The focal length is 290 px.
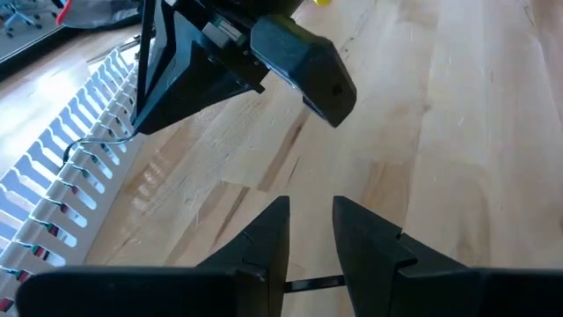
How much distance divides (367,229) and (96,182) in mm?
201

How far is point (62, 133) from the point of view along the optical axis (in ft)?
0.729

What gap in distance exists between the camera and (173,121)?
0.179 metres

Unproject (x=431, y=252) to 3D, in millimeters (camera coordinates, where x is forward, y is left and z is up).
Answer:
(64, -34, -21)

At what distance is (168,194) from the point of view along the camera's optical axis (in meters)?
0.215

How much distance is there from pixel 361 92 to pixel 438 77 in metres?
0.070

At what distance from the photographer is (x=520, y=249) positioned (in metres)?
0.149

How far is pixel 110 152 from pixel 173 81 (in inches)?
4.12

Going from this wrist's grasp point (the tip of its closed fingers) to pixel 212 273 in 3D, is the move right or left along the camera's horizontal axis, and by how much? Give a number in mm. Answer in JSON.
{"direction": "left", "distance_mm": 19}

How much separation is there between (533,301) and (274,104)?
0.811 ft

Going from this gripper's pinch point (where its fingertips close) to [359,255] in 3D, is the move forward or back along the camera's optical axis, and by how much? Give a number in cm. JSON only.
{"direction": "back", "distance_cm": 3.1}

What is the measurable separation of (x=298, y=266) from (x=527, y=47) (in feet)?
0.953

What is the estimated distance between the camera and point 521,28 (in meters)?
0.283

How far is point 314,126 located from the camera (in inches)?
9.38

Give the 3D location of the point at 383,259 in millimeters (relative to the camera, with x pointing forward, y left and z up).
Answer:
(64, -23, -22)

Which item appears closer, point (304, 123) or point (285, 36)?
point (285, 36)

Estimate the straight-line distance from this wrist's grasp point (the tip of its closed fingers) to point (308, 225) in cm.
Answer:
7.3

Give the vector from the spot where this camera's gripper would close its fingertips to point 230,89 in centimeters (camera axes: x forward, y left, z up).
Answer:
(6.1, 4.2, 6.2)

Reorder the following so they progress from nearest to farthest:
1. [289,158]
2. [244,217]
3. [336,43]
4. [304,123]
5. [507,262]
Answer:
[507,262] < [244,217] < [289,158] < [304,123] < [336,43]

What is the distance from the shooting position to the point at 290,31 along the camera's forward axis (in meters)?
0.102

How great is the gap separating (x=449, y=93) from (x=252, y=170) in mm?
176

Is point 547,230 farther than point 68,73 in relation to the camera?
No

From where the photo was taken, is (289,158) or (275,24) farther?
(289,158)

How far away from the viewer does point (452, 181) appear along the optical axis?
18.2cm

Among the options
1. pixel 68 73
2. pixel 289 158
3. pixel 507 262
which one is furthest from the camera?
pixel 68 73

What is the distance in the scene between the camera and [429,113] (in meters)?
0.226

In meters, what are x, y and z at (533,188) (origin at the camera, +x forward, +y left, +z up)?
(0.169, -0.150, -0.017)
